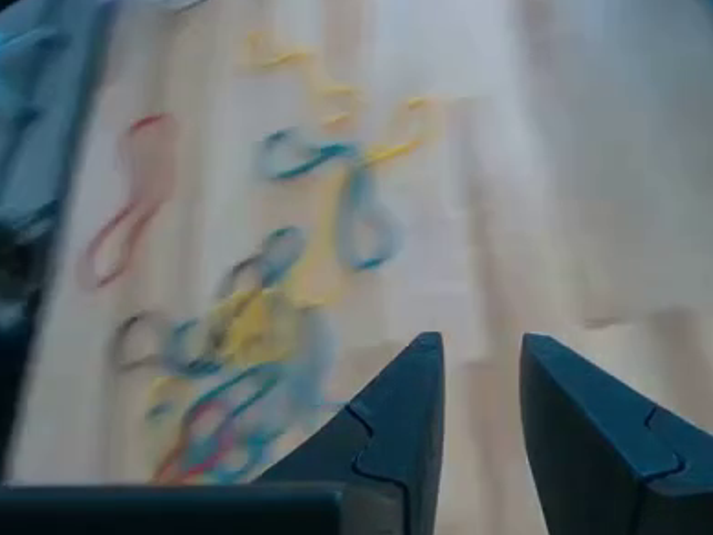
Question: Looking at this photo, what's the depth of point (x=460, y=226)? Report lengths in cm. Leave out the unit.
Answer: 30.2

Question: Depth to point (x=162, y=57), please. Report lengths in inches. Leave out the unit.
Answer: 20.8

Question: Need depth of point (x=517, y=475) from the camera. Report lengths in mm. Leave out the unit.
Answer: 238

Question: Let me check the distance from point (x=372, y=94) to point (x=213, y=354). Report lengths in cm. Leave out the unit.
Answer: 18.3

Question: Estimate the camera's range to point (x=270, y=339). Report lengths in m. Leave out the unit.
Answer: 0.335

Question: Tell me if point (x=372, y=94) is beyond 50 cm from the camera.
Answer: no

